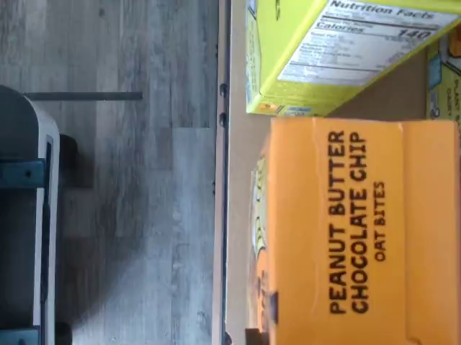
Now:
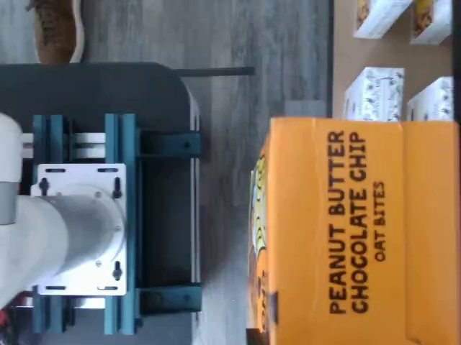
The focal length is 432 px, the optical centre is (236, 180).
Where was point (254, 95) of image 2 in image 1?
[141, 122]
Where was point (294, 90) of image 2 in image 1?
[182, 117]
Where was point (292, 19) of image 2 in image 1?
[181, 46]
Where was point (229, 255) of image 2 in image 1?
[110, 289]
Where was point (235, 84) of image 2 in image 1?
[121, 109]
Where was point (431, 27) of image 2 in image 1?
hidden
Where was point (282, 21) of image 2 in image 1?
[170, 48]
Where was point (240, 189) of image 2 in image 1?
[125, 218]
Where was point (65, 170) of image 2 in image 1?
out of view
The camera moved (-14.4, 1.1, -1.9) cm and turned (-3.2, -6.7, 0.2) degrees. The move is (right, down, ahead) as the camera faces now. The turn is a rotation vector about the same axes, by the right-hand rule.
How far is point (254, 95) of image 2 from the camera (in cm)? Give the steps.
In image 1: (141, 122)
Lens distortion: small
With the camera's turn undone = (141, 122) rotated by (3.2, 6.7, -0.2) degrees = (192, 99)
Shift in x = 192 - 254 = -62 px
Pixels from centre = 192 - 236 = -44 px
Depth = (focal length * move right - pixels from centre * move ahead) / shift = (432 * (-14.4) - (-44) * (-1.9)) / (-62) = (-6220.8 - 83.6) / (-62) = -6304.4 / (-62) = 101.7 cm
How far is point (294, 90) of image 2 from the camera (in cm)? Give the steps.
In image 1: (182, 117)
Lens distortion: small
With the camera's turn undone = (182, 117) rotated by (3.2, 6.7, -0.2) degrees = (232, 93)
Shift in x = 232 - 294 = -62 px
Pixels from centre = 232 - 236 = -4 px
Depth = (focal length * move right - pixels from centre * move ahead) / shift = (432 * (-14.4) - (-4) * (-1.9)) / (-62) = (-6220.8 - 7.6) / (-62) = -6228.4 / (-62) = 100.5 cm
